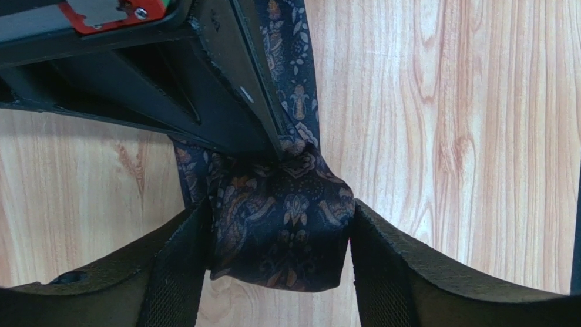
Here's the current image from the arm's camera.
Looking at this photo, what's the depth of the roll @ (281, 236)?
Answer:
5.0in
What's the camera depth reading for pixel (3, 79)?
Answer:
4.1in
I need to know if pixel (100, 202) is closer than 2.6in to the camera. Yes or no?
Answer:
no
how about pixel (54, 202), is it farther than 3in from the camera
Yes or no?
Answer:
yes
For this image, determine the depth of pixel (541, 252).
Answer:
7.2in
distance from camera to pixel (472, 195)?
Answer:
6.9in
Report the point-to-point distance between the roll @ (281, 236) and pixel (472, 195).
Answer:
3.9in
